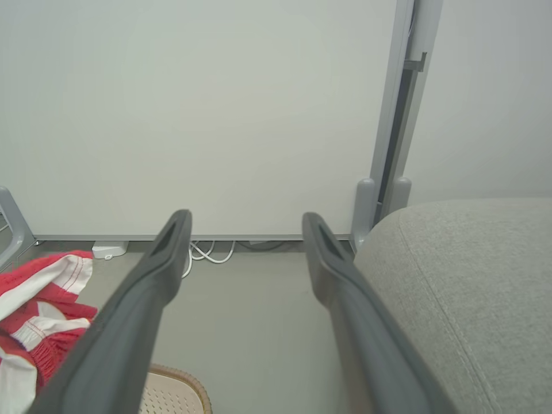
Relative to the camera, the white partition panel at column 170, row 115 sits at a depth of 23.2 inches.
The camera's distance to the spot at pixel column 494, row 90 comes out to 22.5 inches.
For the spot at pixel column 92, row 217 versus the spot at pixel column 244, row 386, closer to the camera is the spot at pixel column 244, row 386.
